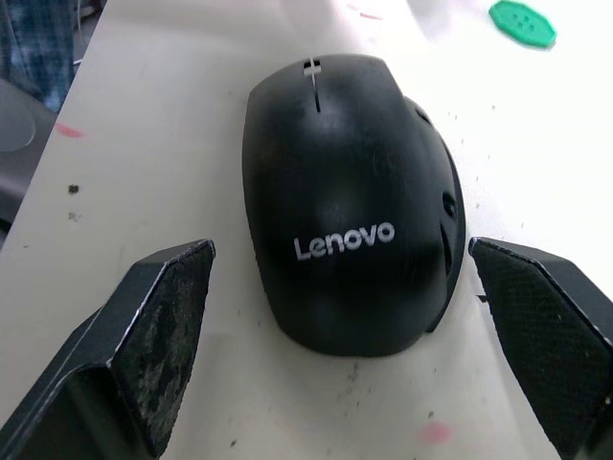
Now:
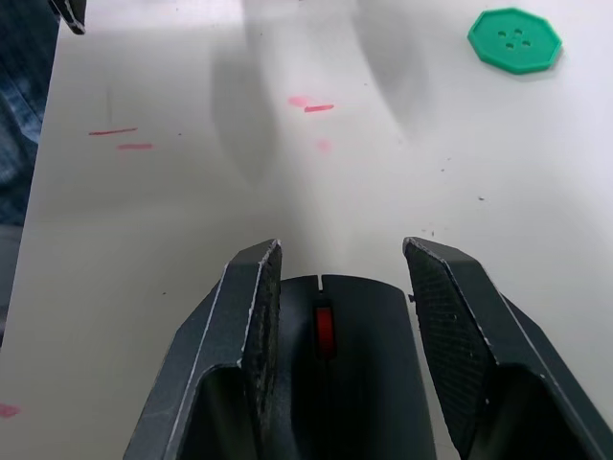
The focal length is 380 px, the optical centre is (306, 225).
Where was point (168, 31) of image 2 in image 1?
out of view
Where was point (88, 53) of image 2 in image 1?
out of view
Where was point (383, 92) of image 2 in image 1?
[422, 23]
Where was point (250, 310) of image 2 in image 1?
on the gripper
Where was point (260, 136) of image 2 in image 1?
[320, 19]
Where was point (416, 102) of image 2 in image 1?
[447, 36]
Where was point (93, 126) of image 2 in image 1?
out of view
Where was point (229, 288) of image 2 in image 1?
on the gripper
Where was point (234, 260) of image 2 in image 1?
on the gripper
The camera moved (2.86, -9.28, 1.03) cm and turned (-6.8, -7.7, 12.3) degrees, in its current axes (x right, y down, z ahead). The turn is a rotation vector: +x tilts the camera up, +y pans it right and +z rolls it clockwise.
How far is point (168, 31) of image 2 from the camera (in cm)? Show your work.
Match in image 1: out of view, so can't triangulate
Depth ≈ 20.6 cm
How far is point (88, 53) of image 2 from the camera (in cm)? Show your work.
Match in image 1: out of view, so can't triangulate
Depth ≈ 20.2 cm
